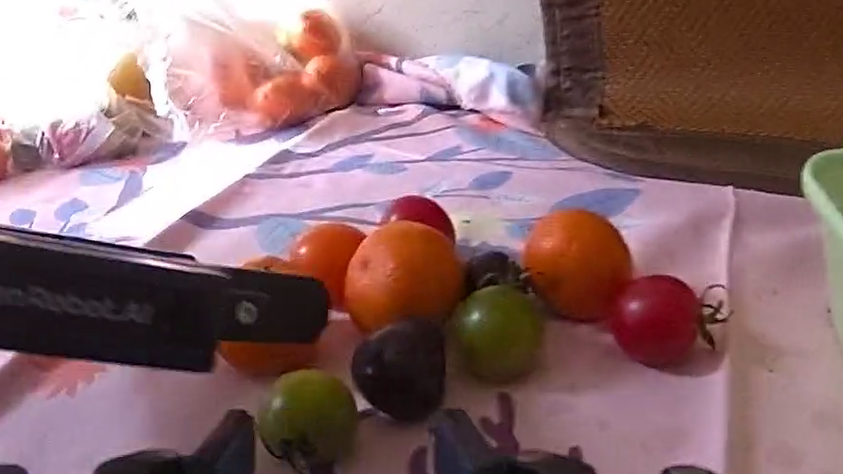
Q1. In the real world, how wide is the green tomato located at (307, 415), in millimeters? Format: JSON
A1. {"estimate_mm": 26}

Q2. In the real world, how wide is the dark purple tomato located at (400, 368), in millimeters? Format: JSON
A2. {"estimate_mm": 27}

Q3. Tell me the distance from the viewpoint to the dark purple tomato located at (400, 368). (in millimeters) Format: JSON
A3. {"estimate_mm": 196}

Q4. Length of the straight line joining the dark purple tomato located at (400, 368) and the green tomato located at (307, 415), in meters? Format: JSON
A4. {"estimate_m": 0.030}

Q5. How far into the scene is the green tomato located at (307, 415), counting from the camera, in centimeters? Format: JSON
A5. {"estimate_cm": 18.3}

